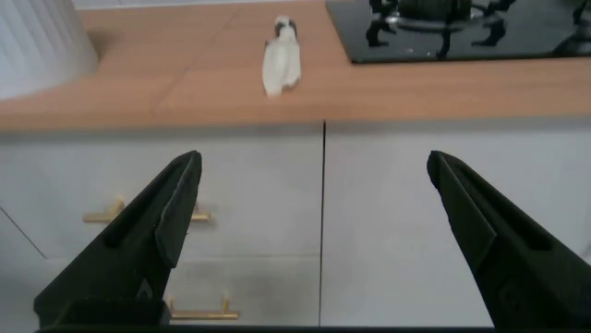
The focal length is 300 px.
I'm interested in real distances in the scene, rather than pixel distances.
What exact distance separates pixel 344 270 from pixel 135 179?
338 mm

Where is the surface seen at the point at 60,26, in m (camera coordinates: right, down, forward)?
(-0.263, -0.159, 0.335)

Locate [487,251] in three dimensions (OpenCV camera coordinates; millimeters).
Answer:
(56, 24, 87)

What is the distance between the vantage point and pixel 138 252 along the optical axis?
0.077m

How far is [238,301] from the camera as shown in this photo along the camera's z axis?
1.773ft

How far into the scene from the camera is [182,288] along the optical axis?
1.662 feet

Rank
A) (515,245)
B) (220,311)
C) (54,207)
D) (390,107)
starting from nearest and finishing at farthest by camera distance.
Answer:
(515,245) → (390,107) → (54,207) → (220,311)

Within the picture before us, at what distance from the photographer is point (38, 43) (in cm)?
31.7

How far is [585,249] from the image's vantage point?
0.454 m

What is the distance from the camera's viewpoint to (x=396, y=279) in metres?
0.513

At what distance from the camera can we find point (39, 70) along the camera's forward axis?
31.8cm

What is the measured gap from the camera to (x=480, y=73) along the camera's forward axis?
1.058 ft

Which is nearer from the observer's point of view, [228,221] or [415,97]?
[415,97]

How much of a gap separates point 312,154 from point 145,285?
0.836 ft

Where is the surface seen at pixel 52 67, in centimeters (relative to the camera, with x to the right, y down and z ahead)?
(-26.7, -11.0, 32.9)

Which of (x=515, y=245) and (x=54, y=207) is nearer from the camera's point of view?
(x=515, y=245)

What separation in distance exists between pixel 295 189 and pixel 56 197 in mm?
285

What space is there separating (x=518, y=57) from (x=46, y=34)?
0.534m

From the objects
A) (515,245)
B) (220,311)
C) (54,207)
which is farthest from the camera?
(220,311)

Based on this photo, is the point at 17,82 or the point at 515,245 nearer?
the point at 515,245

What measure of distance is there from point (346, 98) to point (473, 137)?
144 millimetres

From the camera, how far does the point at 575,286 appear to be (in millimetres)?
66

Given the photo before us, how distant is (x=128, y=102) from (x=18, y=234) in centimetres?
27.8
